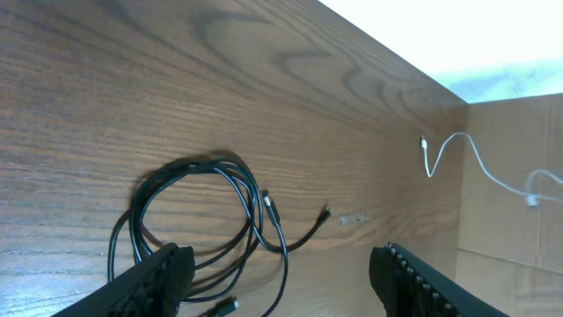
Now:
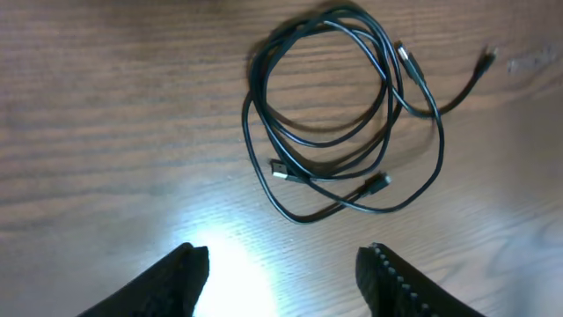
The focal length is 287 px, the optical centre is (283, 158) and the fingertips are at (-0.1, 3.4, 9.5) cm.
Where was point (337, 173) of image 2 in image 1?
[193, 296]
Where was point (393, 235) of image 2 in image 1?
out of view
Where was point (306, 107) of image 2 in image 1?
[177, 231]
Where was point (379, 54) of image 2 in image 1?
[249, 198]
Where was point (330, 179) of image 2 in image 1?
[184, 301]
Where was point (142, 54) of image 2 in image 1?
[26, 157]
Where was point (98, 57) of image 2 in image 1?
out of view
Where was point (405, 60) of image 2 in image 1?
[267, 206]
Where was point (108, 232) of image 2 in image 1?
out of view
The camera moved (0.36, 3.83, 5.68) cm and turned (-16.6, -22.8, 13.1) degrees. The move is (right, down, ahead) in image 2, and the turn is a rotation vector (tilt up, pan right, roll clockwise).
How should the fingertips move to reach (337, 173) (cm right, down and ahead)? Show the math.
Same point in image 1: (193, 296)
Lens distortion: small
Without the rotation = (193, 296) rotated by (16.6, 22.8, -13.1) degrees = (333, 204)
Parallax in y = 204 − 173 = 31 px
Pixels from centre = 204 − 158 = 46 px
Depth = (focal length × move down − pixels from centre × move ahead) / parallax = (287 × 3.83 − 46 × 5.68) / 31 = (1099.21 − 261.28) / 31 = 837.93 / 31 = 27.0 cm
Right of the camera = (x − centre x) × depth / focal length = (337 − 283) × 27.0 / 287 = 5.1 cm
Down from the camera = (y − centre y) × depth / focal length = (173 − 158) × 27.0 / 287 = 1.4 cm
From the fingertips = (right, down, depth) − fingertips = (5.1, 1.4, 27.0) − (-0.1, 3.4, 9.5) = (5.2, -2.0, 17.5) cm
If I closed now, would that point be between the fingertips? no
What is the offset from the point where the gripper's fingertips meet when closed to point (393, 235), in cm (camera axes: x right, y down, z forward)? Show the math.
Same point in image 1: out of view, so can't triangulate
Estimated depth ≈ 30.6 cm
Right of the camera = (x − centre x) × depth / focal length = (393 − 283) × 30.6 / 287 = 11.7 cm
Down from the camera = (y − centre y) × depth / focal length = (235 − 158) × 30.6 / 287 = 8.2 cm
From the fingertips = (right, down, depth) − fingertips = (11.7, 8.2, 30.6) − (-0.1, 3.4, 9.5) = (11.8, 4.8, 21.1) cm
If I closed now, would that point be between the fingertips? no
